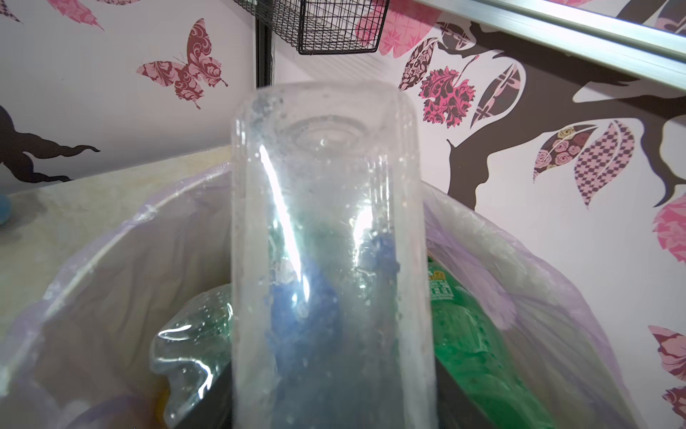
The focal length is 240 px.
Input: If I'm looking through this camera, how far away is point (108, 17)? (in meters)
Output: ~0.433 m
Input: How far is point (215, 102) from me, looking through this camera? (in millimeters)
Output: ~639 mm
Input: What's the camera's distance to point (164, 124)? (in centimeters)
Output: ~59.4 cm
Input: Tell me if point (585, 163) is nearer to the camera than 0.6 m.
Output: yes
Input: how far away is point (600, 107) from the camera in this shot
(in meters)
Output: ~0.260 m
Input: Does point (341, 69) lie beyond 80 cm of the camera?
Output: no
